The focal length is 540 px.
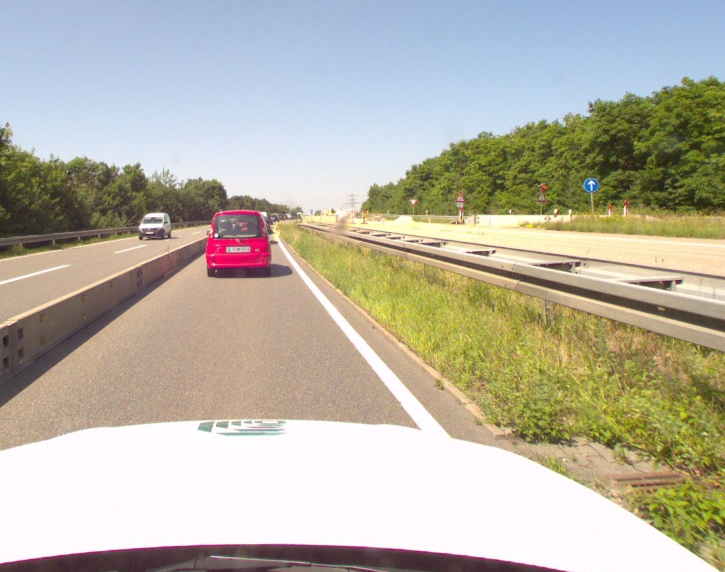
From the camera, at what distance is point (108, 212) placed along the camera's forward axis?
142ft

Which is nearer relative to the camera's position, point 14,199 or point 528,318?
point 528,318

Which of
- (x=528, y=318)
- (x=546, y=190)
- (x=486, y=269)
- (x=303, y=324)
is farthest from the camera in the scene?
(x=546, y=190)

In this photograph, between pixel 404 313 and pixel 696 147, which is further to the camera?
pixel 696 147

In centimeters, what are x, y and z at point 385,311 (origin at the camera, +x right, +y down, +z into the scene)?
(20, 30, 725)

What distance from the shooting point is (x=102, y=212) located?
47.6 m

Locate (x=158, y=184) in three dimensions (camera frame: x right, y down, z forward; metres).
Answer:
(-27.40, -13.06, 67.60)

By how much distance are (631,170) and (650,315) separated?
4657 centimetres

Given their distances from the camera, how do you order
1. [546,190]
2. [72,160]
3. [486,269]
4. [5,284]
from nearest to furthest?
[486,269] → [5,284] → [546,190] → [72,160]

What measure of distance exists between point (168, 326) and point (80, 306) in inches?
48.3

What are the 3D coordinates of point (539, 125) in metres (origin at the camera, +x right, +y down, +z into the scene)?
(19.29, -18.40, 66.85)

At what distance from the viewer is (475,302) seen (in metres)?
7.17

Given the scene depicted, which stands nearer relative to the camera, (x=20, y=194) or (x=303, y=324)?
(x=303, y=324)

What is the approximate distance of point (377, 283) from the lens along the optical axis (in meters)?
9.55

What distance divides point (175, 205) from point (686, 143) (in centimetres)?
5618

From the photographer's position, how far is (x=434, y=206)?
77167 mm

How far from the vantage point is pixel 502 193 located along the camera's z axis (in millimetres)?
69908

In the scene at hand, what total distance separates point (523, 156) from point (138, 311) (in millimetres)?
66079

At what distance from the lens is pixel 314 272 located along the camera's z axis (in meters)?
14.3

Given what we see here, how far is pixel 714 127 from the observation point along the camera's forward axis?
4259cm

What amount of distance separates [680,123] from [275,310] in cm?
4149

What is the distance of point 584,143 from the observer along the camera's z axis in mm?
53965

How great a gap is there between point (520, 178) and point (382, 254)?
4925cm
